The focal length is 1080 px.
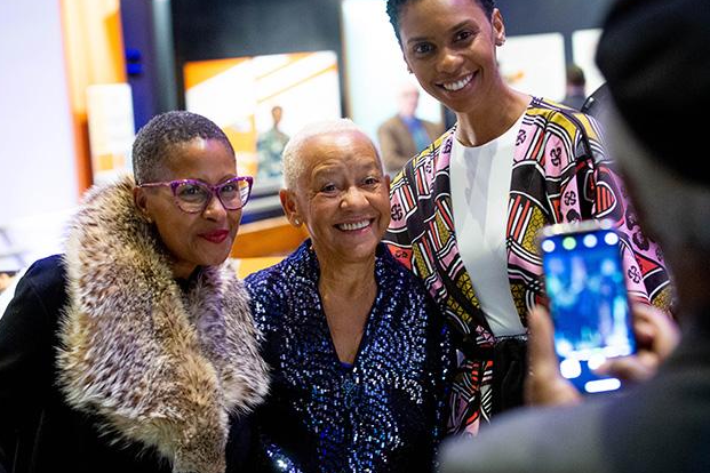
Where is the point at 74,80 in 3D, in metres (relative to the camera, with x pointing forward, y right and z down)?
(7.98, -2.06, -1.15)

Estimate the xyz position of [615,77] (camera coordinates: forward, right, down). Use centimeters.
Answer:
(75, 18, -11)

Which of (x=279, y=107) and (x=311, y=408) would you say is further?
(x=279, y=107)

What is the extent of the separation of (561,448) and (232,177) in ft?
5.26

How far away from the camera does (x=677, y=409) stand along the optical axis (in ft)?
2.33

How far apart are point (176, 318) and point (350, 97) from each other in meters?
7.42

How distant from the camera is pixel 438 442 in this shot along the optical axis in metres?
2.27

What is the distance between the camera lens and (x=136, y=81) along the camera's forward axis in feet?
29.0

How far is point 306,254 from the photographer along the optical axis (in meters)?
2.39

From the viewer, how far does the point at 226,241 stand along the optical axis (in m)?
2.26

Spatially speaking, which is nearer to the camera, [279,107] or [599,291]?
[599,291]

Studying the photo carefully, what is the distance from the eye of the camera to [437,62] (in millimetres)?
2353

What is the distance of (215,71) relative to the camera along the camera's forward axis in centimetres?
988

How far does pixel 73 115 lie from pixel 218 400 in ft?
20.3

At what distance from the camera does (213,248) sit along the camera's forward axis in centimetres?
224

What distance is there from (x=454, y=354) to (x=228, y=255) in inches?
21.1

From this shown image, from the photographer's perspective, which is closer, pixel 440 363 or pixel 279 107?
pixel 440 363

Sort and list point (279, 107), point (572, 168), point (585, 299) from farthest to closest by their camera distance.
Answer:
point (279, 107) > point (572, 168) > point (585, 299)

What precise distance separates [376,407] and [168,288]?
0.50 meters

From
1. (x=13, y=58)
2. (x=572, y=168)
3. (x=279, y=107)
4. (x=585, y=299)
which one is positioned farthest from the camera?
(x=279, y=107)

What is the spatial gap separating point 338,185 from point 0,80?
6.02 metres

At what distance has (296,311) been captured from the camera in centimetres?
235

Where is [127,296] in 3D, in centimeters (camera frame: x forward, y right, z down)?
(217, -46, 12)
